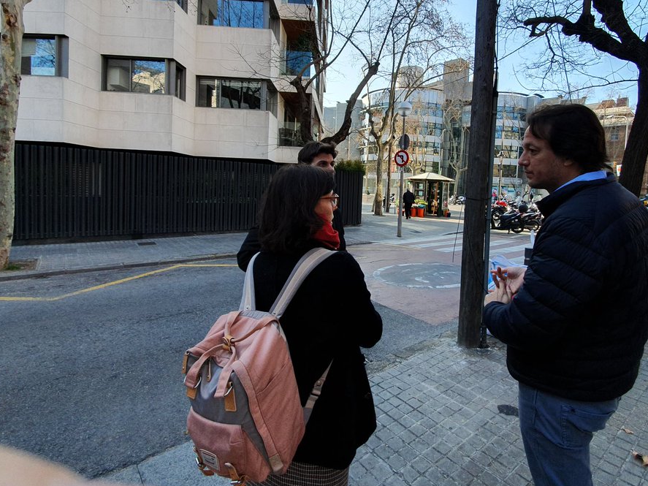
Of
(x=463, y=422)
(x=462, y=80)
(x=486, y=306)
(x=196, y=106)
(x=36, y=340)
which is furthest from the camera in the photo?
(x=462, y=80)

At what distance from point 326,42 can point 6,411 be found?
15.3m

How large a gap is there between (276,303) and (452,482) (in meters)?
1.79

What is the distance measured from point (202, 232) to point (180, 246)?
236 centimetres

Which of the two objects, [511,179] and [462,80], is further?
[511,179]

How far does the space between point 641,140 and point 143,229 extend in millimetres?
12448

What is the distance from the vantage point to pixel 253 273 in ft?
5.36

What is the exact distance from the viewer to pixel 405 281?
7.85m

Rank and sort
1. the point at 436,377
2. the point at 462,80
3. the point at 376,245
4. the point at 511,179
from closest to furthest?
the point at 436,377, the point at 376,245, the point at 462,80, the point at 511,179

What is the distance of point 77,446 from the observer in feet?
9.82

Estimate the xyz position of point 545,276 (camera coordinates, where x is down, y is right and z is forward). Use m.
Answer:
(0.13, 0.84, 1.48)

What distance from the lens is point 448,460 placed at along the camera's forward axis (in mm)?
2634

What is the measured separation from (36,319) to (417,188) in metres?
23.3

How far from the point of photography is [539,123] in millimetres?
1630

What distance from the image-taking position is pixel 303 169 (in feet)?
5.47

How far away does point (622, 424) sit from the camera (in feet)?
9.64

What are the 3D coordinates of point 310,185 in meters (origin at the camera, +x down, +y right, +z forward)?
(-0.24, -0.05, 1.63)

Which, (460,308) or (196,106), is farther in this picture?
(196,106)

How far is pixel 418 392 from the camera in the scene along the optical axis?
3492mm

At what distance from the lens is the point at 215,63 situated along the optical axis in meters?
16.4

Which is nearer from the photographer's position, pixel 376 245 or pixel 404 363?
pixel 404 363

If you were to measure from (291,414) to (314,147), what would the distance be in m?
2.34

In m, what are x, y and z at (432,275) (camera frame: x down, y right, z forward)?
(0.65, 2.30, 8.39)
